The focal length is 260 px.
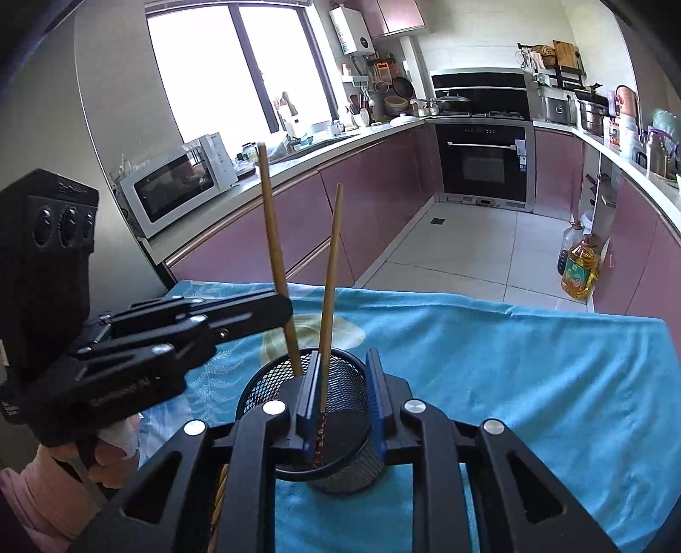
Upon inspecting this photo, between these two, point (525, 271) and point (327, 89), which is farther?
point (327, 89)

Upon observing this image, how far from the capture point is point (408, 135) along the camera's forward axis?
5.343 feet

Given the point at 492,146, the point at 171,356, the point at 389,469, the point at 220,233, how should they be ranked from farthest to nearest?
the point at 492,146 → the point at 220,233 → the point at 389,469 → the point at 171,356

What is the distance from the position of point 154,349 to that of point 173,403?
11.64 inches

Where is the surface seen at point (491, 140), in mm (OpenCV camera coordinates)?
(1172, -1204, 1532)

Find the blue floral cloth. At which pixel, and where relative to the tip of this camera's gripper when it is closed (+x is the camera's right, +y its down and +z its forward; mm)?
(532,374), offset (182, 41, 64)

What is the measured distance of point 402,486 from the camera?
0.531 feet

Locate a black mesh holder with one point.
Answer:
[341, 426]

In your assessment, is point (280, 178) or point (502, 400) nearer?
point (502, 400)

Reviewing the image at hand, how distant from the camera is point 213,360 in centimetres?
32.6

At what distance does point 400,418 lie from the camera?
0.247ft

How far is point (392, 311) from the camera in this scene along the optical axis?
308 mm

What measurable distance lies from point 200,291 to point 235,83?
61.63 inches

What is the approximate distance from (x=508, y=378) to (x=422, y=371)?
88mm

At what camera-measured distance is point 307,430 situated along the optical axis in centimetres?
7.2

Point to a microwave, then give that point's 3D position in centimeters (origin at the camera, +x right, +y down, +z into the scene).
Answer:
(175, 187), at (-59.7, -38.5, 74.1)

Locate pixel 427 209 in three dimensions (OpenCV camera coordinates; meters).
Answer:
(0.761, -0.752, 2.137)

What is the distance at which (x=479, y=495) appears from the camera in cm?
4.8

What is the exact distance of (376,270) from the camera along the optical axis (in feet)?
5.260

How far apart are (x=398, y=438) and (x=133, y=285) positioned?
0.677 metres
